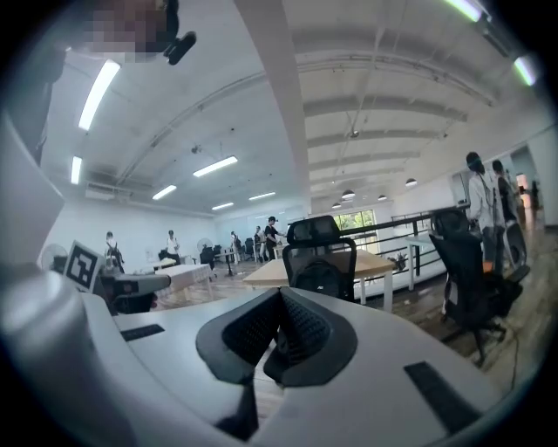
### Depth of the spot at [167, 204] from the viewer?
about 4.58 metres

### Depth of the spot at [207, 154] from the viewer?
about 3.37 metres

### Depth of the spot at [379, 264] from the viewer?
about 0.82 metres

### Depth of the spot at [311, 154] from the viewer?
about 4.41 metres

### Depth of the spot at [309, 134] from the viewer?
about 3.36 metres

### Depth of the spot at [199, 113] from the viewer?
about 1.78 metres

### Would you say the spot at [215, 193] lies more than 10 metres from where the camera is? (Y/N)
N

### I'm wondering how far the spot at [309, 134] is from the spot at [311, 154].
about 1.10 metres

